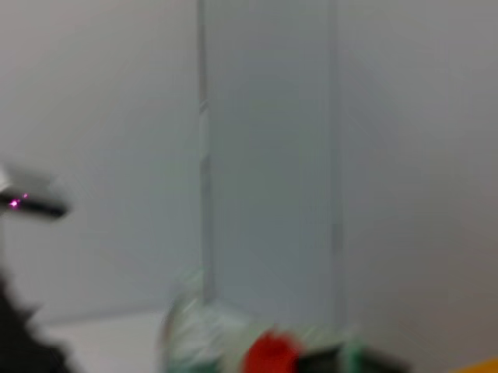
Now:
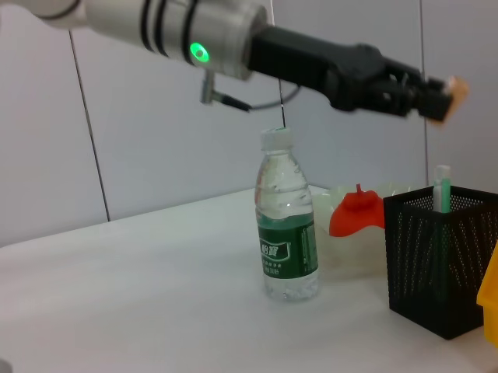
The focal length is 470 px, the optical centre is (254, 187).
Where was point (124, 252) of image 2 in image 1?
out of view
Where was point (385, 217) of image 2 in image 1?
out of view
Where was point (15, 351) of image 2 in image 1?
out of view
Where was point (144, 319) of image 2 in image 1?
out of view
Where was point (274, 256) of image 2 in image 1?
out of view
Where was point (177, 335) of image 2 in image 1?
out of view
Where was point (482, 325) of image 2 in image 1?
out of view
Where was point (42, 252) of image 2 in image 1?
out of view
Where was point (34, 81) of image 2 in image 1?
out of view
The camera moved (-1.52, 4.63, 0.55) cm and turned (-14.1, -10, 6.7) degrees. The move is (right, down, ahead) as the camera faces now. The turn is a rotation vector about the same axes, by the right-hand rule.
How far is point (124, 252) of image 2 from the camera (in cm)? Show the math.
Same point in image 1: out of view, so can't triangulate
Depth by eye ≈ 71.6 cm
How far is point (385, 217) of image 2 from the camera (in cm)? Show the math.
Same point in image 1: out of view, so can't triangulate
Depth by eye ≈ 42.7 cm
